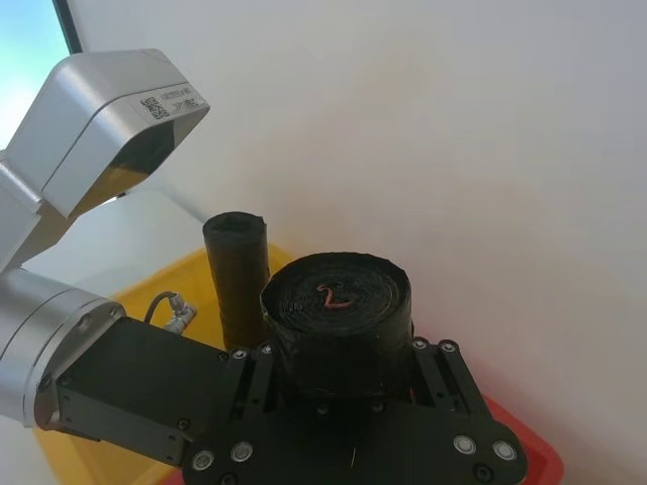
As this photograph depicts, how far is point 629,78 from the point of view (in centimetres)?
18.4

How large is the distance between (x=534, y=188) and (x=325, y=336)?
0.595 feet

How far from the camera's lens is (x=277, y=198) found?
43.6 centimetres

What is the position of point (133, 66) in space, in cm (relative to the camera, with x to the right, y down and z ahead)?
(-5.3, -4.9, 10.9)

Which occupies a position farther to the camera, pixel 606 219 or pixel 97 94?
pixel 606 219

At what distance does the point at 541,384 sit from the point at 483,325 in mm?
56

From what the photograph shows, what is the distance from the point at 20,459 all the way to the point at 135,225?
1.044ft

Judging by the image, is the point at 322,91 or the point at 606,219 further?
the point at 322,91

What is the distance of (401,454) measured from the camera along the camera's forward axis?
99 millimetres

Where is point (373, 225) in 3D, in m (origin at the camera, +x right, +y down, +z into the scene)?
(0.042, -0.014, 0.348)

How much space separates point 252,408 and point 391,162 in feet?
0.748

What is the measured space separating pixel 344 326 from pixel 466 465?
4.6 cm

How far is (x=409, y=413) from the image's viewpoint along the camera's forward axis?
0.361 ft

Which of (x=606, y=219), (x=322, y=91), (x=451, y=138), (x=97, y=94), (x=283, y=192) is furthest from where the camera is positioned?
(x=283, y=192)

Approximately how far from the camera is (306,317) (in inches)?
4.79

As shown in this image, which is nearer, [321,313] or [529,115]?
[321,313]

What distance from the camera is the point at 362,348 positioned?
11.4cm

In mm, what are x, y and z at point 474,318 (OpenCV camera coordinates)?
(116, 60, 308)

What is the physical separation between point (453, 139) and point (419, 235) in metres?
0.084

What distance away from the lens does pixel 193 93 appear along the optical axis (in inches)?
4.96

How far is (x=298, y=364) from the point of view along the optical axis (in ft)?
0.393

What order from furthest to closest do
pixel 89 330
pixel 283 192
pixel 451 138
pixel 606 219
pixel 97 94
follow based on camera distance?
pixel 283 192
pixel 451 138
pixel 606 219
pixel 89 330
pixel 97 94

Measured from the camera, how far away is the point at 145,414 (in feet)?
0.488
